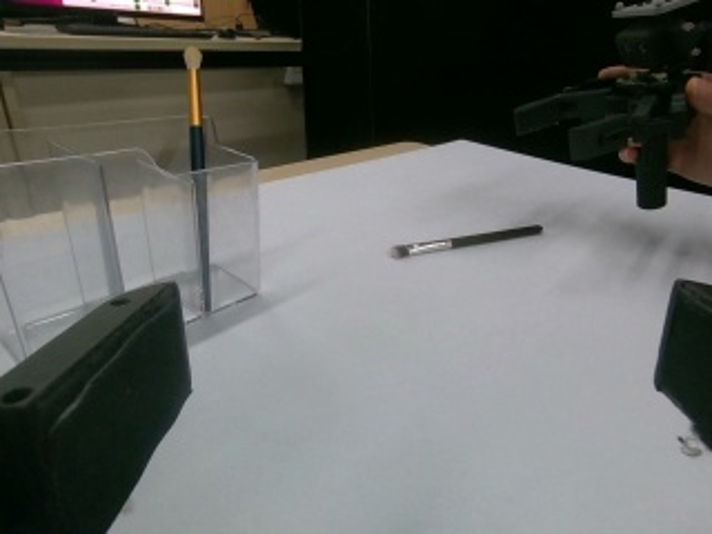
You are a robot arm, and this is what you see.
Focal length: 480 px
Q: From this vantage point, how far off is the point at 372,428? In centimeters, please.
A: 21.3 centimeters
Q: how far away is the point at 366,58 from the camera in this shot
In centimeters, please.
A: 154.9 centimeters
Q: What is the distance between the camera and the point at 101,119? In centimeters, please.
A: 142.2 centimeters
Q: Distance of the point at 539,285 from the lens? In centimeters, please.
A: 34.5 centimeters
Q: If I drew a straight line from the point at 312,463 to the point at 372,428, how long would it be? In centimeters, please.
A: 3.2 centimeters
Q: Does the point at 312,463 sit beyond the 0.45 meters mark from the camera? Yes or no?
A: no
